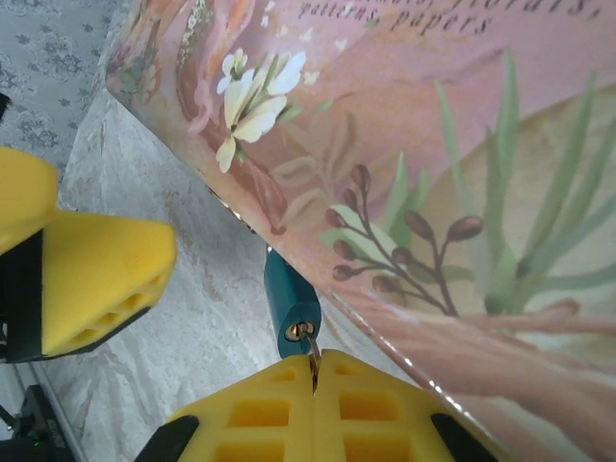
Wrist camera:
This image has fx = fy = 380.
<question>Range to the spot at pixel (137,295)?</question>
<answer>Roughly 5.7 inches.</answer>
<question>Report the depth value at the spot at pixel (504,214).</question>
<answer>Roughly 1.8 inches from the viewpoint.</answer>
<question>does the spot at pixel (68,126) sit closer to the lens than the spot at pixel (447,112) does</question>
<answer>no</answer>
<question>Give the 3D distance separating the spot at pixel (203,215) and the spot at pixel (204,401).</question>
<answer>About 7.7 inches, straight-line.</answer>
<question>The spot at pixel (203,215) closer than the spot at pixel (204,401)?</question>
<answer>no</answer>
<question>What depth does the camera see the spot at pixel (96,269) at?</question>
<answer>About 5.4 inches from the camera.</answer>
